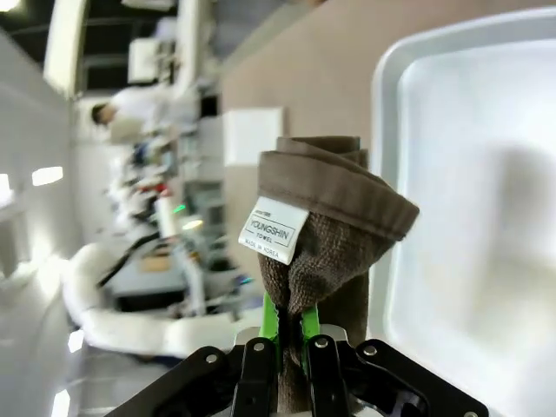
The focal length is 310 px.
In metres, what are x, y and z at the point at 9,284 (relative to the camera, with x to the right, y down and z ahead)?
(-2.461, 0.640, 2.104)

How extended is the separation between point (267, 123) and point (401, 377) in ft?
1.757

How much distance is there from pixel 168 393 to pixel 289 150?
9.7 cm

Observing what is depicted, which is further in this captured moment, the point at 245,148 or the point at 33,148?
the point at 33,148

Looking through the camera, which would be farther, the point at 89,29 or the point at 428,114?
the point at 89,29

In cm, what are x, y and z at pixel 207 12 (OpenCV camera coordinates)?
(-41.6, -118.7, 156.8)

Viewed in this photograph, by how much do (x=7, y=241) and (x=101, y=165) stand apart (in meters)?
2.370

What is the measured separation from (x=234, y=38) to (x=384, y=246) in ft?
11.635

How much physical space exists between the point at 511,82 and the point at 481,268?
16.1cm

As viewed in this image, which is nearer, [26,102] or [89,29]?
[26,102]

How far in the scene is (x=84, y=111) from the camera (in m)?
3.978

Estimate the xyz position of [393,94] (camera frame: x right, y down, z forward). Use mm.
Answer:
(122, -128, 306)

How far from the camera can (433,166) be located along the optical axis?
0.282 meters

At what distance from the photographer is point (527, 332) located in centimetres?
18.9

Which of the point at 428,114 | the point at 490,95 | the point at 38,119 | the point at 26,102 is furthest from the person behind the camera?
the point at 38,119

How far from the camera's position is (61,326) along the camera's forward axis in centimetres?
323.8

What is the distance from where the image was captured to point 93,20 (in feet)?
11.939

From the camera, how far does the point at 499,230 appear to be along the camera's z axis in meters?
0.218

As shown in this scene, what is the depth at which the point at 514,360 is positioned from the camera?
19.7 centimetres

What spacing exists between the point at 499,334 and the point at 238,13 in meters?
3.482

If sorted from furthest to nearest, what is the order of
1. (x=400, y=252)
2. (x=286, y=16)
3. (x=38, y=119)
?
(x=38, y=119) → (x=286, y=16) → (x=400, y=252)

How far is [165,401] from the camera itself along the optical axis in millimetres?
75

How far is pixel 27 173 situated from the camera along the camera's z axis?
2794mm
